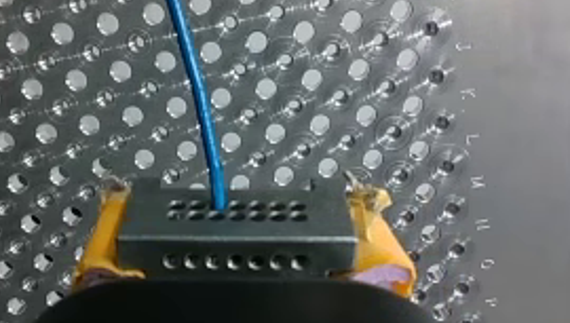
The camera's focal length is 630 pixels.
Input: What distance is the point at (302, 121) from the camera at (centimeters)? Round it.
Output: 31 cm.
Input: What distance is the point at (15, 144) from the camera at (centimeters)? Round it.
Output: 28 cm.
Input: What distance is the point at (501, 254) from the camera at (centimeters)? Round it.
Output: 33 cm.
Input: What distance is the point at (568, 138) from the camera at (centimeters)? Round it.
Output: 31 cm.
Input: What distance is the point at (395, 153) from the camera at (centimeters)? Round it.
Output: 31 cm.
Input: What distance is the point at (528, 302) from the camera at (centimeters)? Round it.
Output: 34 cm.
